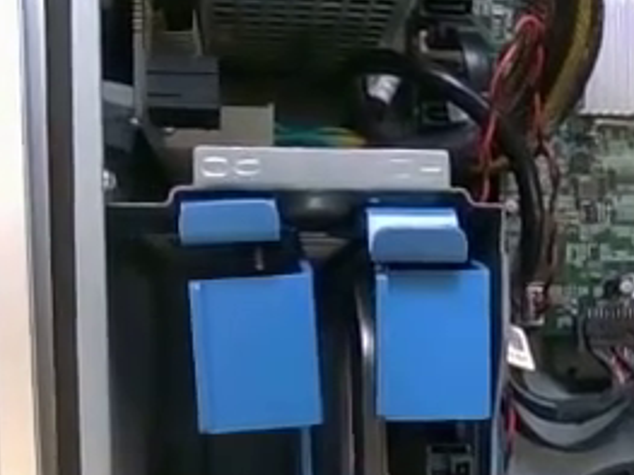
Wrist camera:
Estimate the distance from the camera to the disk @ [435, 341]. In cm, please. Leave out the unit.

16.5

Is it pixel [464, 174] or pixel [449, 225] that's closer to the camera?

pixel [449, 225]

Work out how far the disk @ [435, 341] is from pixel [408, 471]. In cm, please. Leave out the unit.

2.4

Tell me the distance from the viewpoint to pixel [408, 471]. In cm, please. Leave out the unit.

16.8

